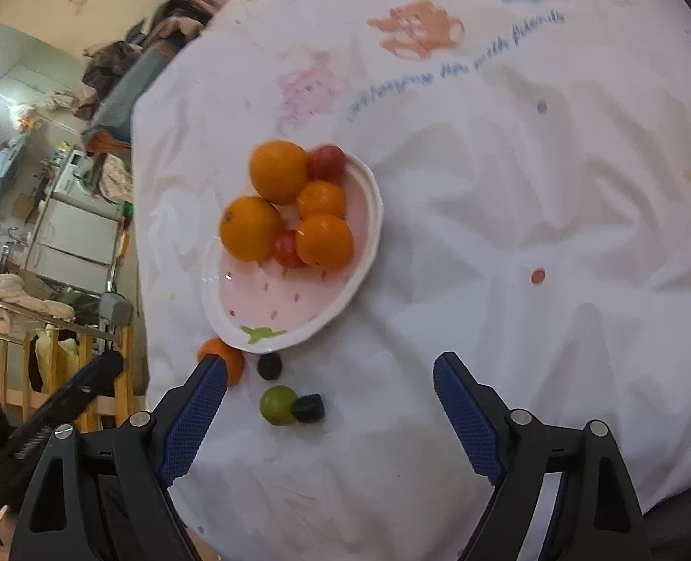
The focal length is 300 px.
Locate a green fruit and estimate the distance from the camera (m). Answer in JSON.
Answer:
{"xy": [277, 404], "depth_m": 0.205}

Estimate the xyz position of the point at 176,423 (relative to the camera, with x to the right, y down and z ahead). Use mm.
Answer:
(-48, 41, 69)

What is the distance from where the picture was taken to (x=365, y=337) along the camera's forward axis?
8.04 inches

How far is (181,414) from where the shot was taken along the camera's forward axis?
7.3cm

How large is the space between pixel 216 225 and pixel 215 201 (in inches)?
1.47

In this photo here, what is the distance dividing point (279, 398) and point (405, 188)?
18.3 cm

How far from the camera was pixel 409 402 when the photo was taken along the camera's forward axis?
0.546 ft

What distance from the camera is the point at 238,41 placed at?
0.47 m

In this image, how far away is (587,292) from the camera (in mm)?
130

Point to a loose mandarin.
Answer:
(228, 359)

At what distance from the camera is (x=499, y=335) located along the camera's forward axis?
0.15 meters

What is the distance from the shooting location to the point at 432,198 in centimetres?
19.9

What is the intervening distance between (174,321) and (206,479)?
181 mm

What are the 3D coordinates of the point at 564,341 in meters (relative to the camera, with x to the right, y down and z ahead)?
(0.118, 0.033, 0.128)

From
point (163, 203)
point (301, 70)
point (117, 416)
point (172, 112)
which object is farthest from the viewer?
point (117, 416)

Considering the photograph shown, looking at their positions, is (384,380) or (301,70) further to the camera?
(301,70)

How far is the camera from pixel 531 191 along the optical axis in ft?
0.54

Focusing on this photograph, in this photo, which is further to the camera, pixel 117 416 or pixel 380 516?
pixel 117 416

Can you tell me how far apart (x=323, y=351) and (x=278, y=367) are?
0.04 m
